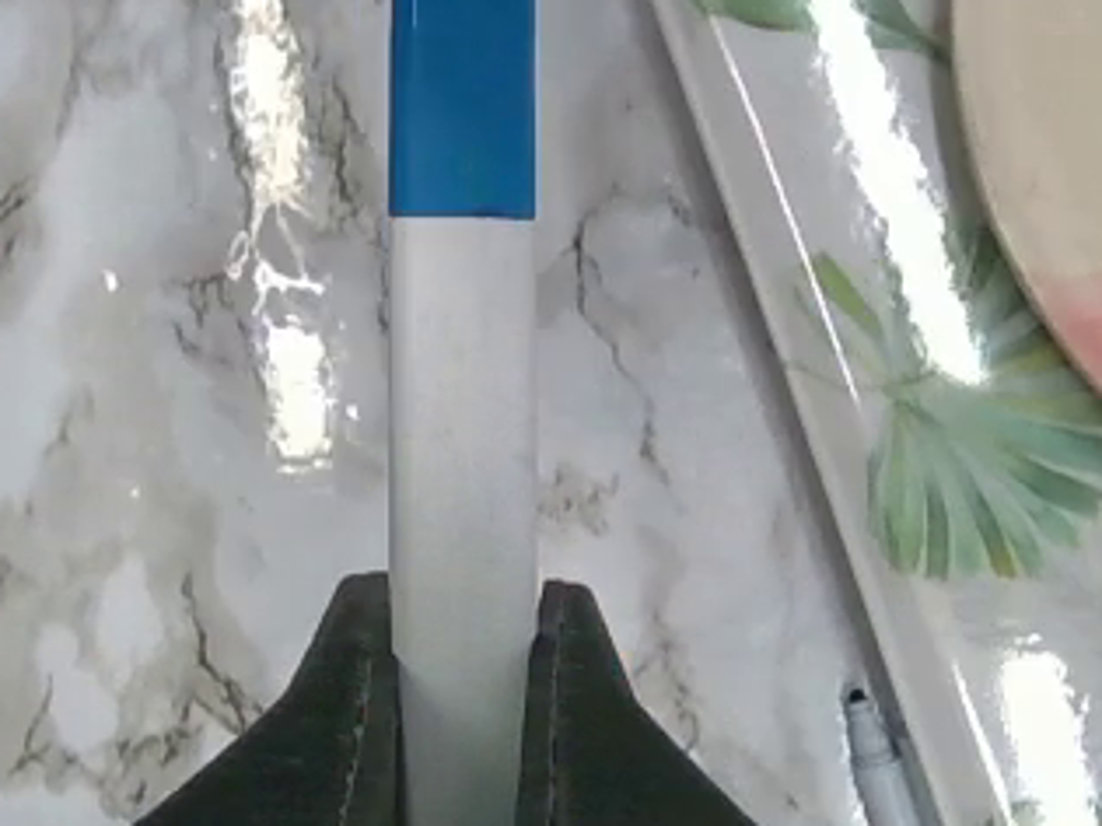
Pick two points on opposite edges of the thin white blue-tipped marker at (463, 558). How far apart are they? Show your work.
Actual size ≈ 1.2 cm
Opposite edges: (390, 558), (533, 558)
Size in the image = 533 − 390 = 143 px
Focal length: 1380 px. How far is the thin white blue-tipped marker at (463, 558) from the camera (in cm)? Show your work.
Distance = focal length × actual size ÷ size in the image = 1380 × 1.2 ÷ 143 = 11.6 cm
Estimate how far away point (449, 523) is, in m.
0.116
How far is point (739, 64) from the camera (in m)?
0.274
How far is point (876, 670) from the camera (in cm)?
26.5
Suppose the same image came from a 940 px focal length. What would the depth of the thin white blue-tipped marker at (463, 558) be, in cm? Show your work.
Distance = focal length × actual size ÷ size in the image = 940 × 1.2 ÷ 143 = 7.9 cm
